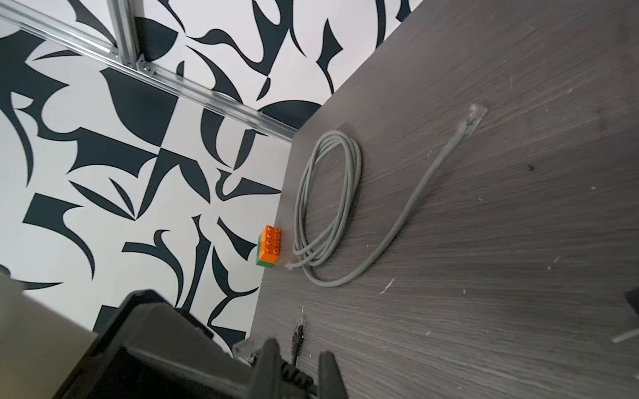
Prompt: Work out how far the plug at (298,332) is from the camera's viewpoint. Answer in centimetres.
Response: 41.2cm

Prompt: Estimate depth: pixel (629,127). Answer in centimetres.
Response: 15.8cm

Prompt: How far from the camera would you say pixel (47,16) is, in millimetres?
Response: 605mm

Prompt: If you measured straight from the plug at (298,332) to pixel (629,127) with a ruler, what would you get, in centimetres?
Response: 37.5cm

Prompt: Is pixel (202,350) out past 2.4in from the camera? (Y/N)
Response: Y

